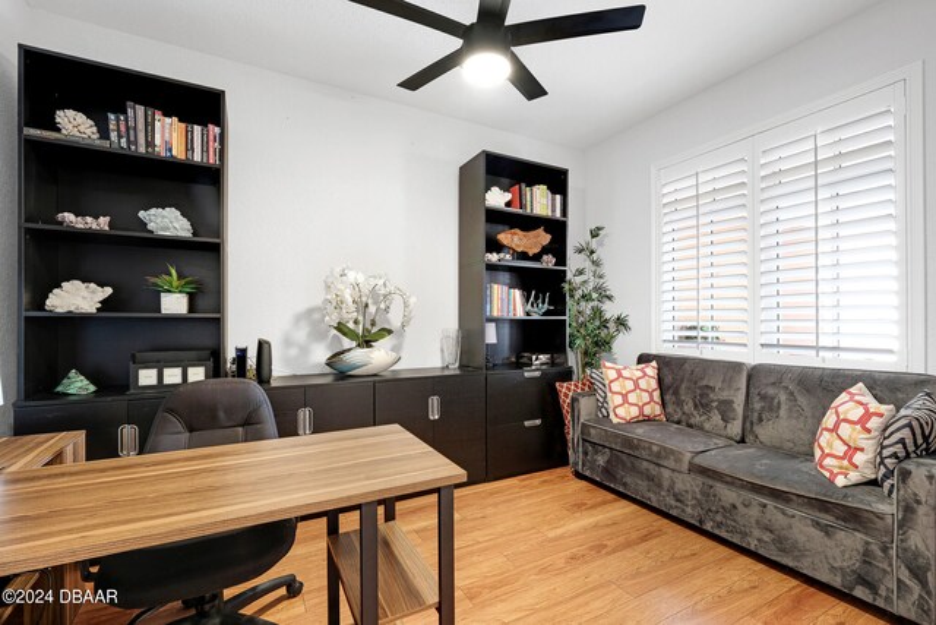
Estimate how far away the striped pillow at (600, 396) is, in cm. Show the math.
Edge pixels: (594, 368), (606, 417)
Actual size ~ 36.3 cm
Size in the image = sqrt((606 - 594)**2 + (417 - 368)**2) = 50 px
Focal length ~ 410 px
Distance from the camera = focal length * actual size / size in the image = 410 * 36.3 / 50 = 297.7 cm
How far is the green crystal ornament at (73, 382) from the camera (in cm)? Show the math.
Edge pixels: (54, 389), (97, 389)
Actual size ~ 22.1 cm
Size in the image = 97 - 54 = 43 px
Distance from the camera = focal length * actual size / size in the image = 410 * 22.1 / 43 = 210.7 cm
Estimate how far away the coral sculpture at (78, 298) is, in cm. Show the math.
Edge pixels: (47, 295), (109, 296)
Actual size ~ 31.9 cm
Size in the image = sqrt((109 - 47)**2 + (296 - 295)**2) = 62 px
Distance from the camera = focal length * actual size / size in the image = 410 * 31.9 / 62 = 211.0 cm
